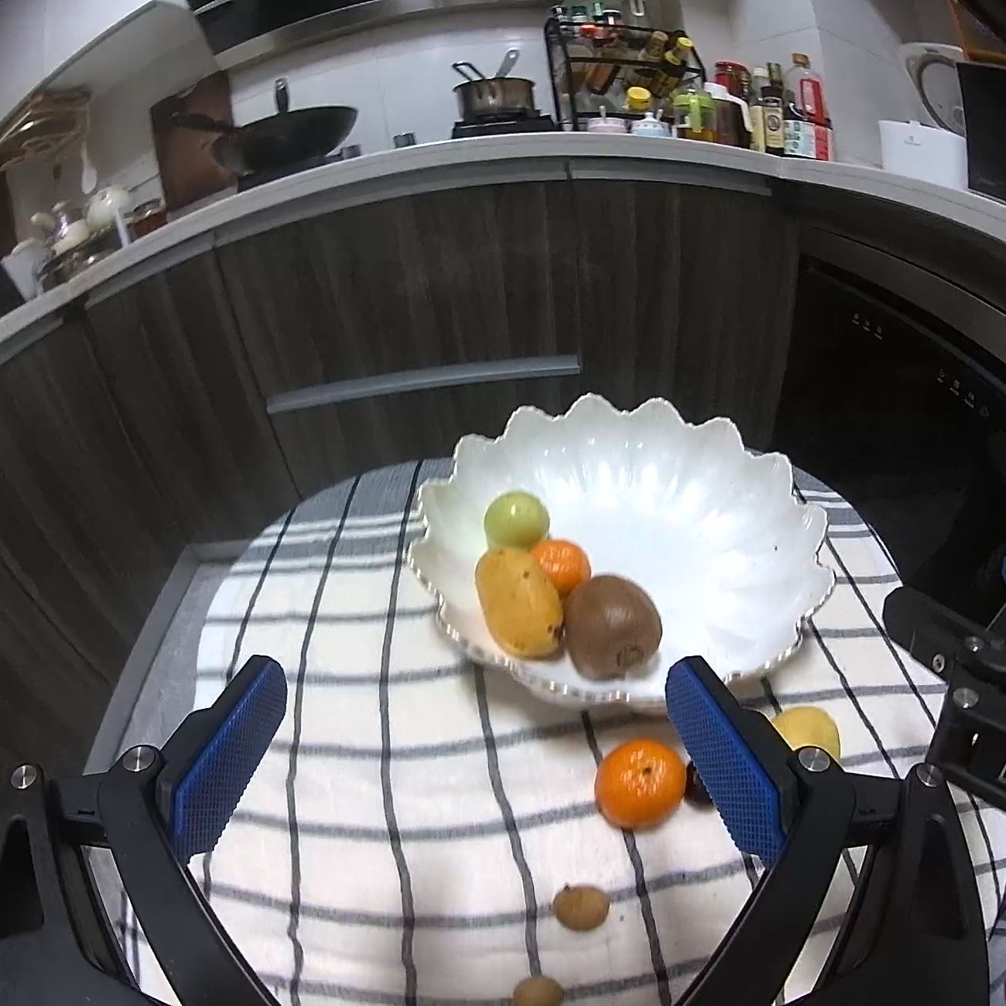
Q1. The kiwi at [612, 620] less wide than 8.4 centimeters? Reply YES or NO.
A1. YES

Q2. Longest side of the yellow mango at [521, 606] — how long?
A2. roughly 6.8 centimeters

Q3. Before I do anything, I need to know how wide the yellow mango at [521, 606] is.
A3. roughly 4.6 centimeters

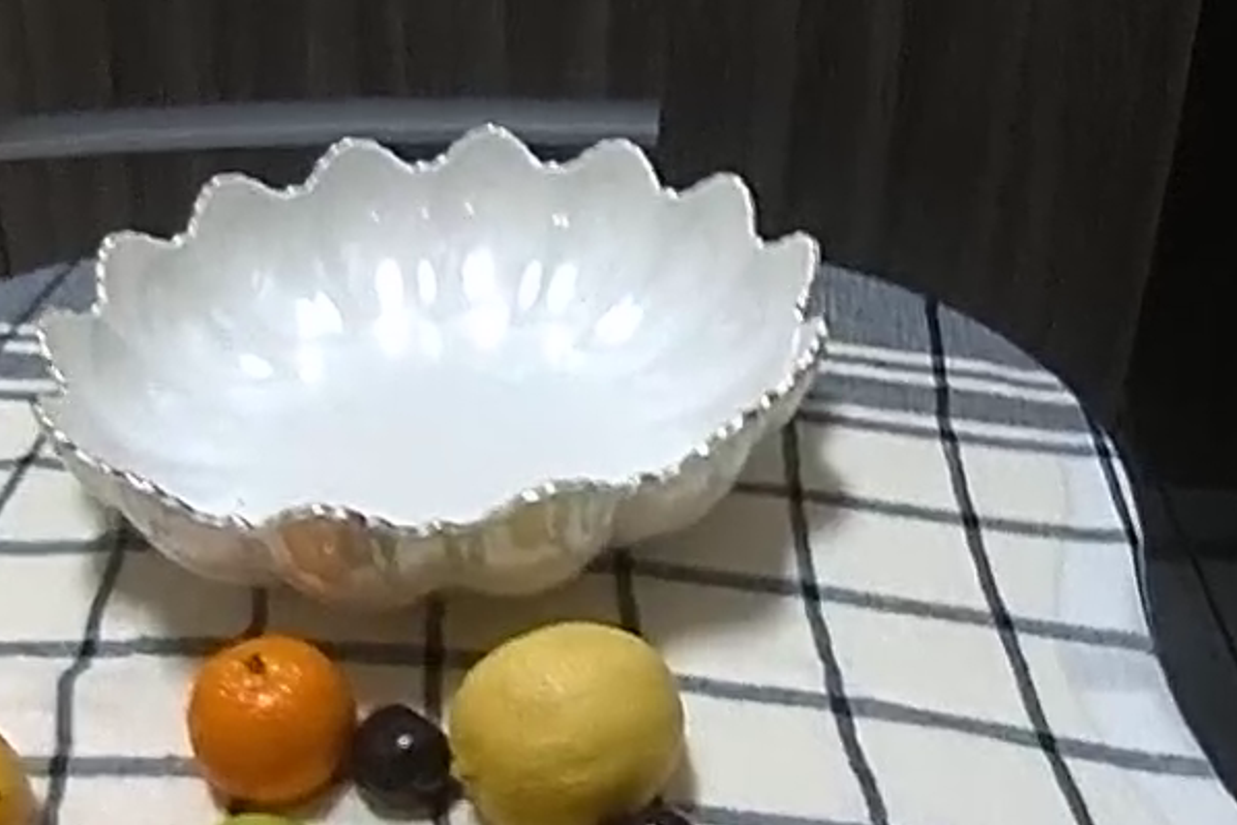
Q4. The lemon at [565, 726] less wide than 13 centimeters? Reply YES or NO.
A4. YES

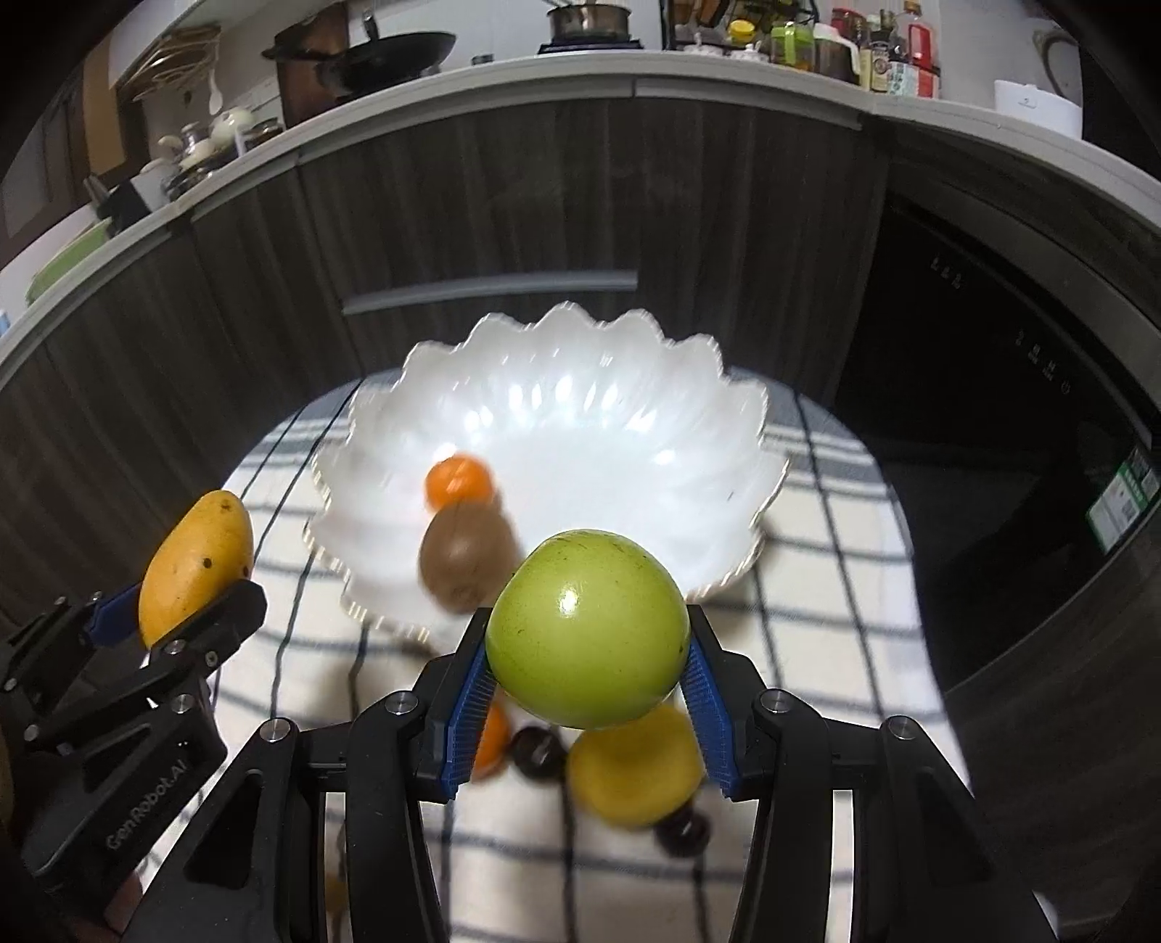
Q5. The green apple at [586, 640] less wide than 10 centimeters? Reply YES or NO.
A5. YES

